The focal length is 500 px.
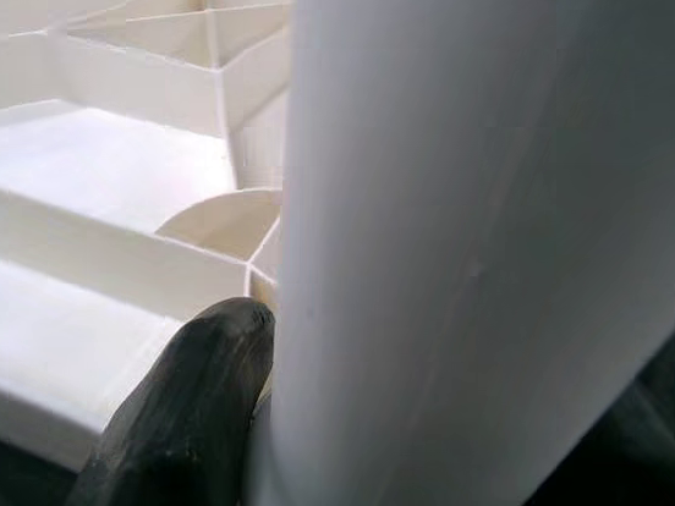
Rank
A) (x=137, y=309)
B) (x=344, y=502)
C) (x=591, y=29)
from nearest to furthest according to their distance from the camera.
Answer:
1. (x=591, y=29)
2. (x=344, y=502)
3. (x=137, y=309)

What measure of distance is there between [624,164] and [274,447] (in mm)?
49

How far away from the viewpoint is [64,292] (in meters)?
0.156

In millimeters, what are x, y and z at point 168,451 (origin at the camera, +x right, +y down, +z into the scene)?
(-19, 22, 54)

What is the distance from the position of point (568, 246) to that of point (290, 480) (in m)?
0.042

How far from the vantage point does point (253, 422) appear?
0.067m

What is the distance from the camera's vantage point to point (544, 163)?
0.042 meters

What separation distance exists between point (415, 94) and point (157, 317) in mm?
128

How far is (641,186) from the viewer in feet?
0.140

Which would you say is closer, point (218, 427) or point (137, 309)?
point (218, 427)

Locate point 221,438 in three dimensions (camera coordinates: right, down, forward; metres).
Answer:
(-0.014, 0.023, 0.060)

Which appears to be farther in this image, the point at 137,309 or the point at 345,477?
the point at 137,309

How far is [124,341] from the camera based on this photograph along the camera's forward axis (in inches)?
5.67

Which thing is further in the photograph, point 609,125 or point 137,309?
point 137,309

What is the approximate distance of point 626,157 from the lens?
4.1 centimetres

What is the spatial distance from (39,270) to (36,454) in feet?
0.209

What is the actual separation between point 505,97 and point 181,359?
50 millimetres

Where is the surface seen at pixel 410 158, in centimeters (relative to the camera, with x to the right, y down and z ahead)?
(0.6, -0.8, 4.5)

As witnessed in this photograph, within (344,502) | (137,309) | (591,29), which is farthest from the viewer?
(137,309)

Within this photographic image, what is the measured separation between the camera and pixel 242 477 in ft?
0.214

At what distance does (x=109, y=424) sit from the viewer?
0.063 meters

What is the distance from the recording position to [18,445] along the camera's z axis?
4.77 inches
